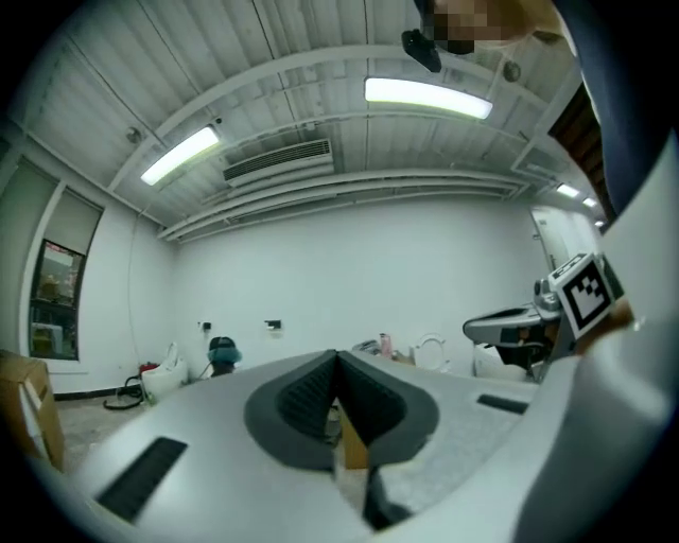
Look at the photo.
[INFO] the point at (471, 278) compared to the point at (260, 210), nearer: The point at (471, 278)
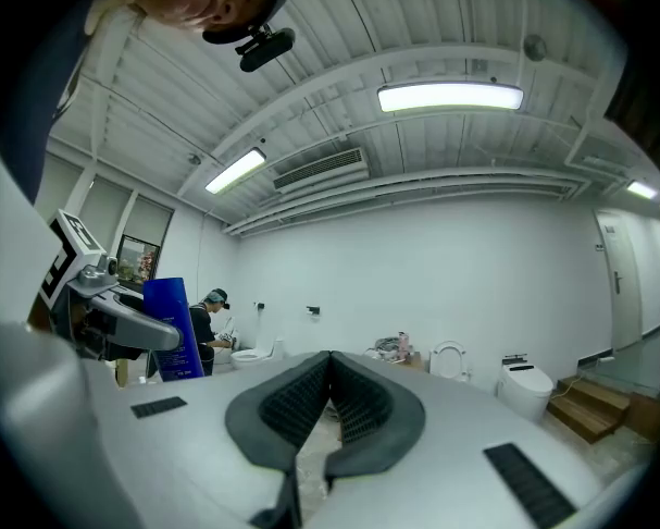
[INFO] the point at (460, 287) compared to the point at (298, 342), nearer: The point at (460, 287)
